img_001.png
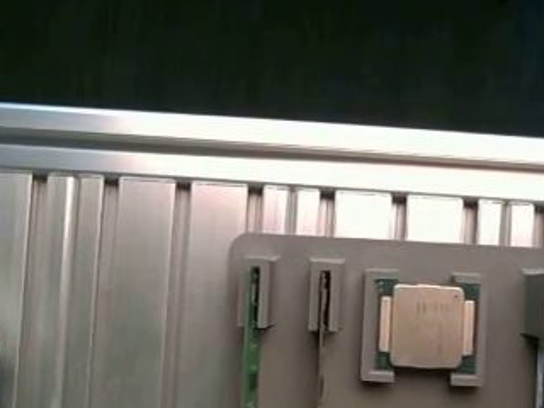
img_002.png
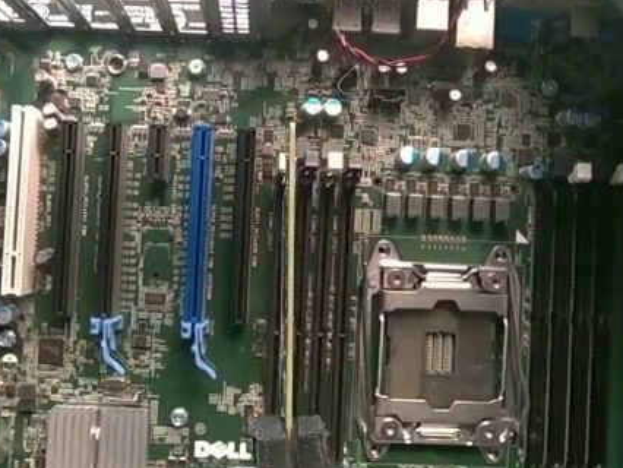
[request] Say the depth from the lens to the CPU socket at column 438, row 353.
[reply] 28.0 cm.
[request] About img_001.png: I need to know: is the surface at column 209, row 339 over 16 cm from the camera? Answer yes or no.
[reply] Yes.
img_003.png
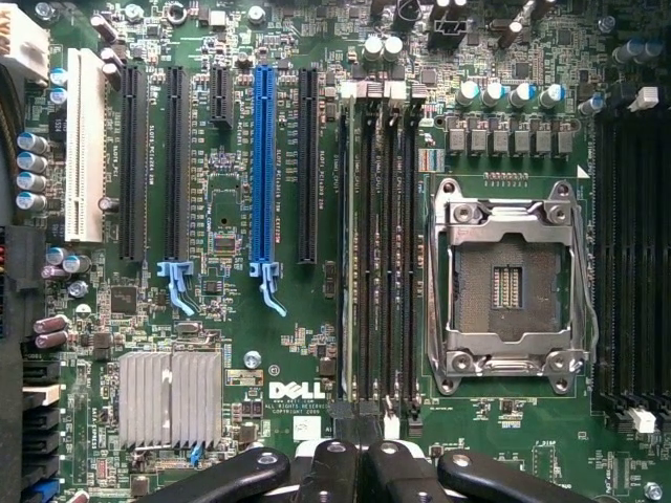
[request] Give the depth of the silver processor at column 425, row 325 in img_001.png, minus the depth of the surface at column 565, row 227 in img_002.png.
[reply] 5.1 cm.
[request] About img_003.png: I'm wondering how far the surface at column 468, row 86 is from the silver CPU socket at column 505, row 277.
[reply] 9.2 cm.
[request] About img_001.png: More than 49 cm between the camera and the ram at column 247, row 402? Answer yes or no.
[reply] No.
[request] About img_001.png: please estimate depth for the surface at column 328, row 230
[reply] 37.2 cm.
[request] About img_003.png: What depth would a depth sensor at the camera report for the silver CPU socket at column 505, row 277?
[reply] 19.7 cm.
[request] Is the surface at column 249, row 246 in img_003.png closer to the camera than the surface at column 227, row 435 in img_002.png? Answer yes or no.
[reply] Yes.
